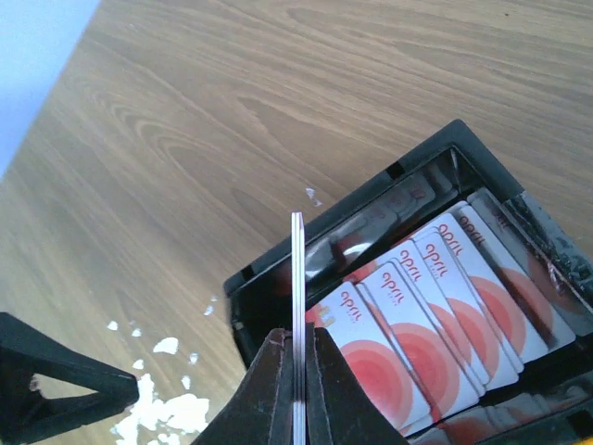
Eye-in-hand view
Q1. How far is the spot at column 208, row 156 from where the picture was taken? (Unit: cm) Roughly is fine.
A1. Around 33cm.

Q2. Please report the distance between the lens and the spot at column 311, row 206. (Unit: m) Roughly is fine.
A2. Around 0.27m.

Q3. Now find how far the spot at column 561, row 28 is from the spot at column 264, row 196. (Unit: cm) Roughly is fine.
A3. Around 22cm.

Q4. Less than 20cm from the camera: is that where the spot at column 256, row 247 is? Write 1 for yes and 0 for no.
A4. 0

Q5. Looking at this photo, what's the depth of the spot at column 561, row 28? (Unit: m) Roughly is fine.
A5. Around 0.22m.

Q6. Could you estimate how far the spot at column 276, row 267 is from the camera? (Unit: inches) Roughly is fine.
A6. Around 7in.

